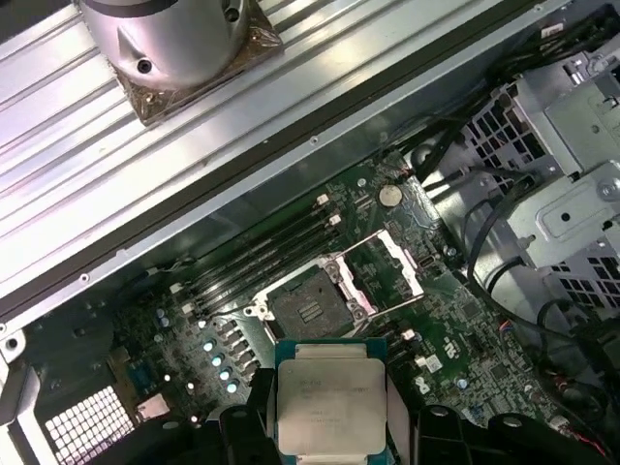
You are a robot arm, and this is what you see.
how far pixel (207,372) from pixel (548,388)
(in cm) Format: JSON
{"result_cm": 29.5}
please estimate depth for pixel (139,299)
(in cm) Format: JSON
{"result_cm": 34.0}
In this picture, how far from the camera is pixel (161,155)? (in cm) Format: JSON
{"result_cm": 37.8}
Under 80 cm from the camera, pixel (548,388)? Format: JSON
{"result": true}
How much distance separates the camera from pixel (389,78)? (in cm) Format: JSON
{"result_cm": 20.0}
